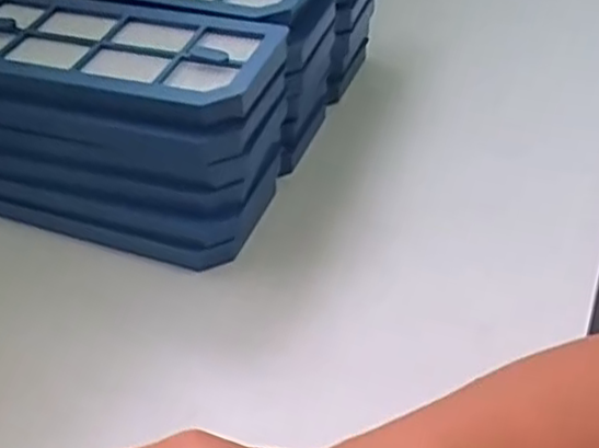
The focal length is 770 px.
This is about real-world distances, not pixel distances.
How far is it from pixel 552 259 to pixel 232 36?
72.9 centimetres

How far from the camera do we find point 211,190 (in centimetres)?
43.3

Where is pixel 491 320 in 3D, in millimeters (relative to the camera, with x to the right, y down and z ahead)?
(272, 136, 1099)

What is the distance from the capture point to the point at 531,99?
864 mm

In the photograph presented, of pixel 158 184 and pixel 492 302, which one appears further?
pixel 492 302

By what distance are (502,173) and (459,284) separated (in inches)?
7.37

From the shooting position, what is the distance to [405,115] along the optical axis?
2.948ft

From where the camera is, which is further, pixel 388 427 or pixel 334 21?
pixel 334 21

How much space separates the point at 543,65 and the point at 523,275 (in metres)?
0.35

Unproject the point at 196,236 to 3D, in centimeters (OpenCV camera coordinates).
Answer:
(-6.0, 0.7, 44.7)

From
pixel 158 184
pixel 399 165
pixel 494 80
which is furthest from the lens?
pixel 399 165

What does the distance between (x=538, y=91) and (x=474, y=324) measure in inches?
15.28

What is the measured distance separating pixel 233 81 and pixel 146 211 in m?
0.10

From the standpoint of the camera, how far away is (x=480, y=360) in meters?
1.13

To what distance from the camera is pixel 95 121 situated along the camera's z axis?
17.00 inches

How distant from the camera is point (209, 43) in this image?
0.44 metres

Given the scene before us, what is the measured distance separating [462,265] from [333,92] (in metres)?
0.55

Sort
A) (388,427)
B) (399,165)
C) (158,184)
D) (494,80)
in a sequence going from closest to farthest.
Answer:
(388,427) < (158,184) < (494,80) < (399,165)

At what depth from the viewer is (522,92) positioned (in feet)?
2.81

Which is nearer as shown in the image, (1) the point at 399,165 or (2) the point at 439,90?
(2) the point at 439,90

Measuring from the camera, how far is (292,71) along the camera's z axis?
1.552 ft

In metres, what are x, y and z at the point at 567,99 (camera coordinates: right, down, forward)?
(0.298, -0.139, 0.859)

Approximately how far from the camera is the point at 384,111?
2.927 feet
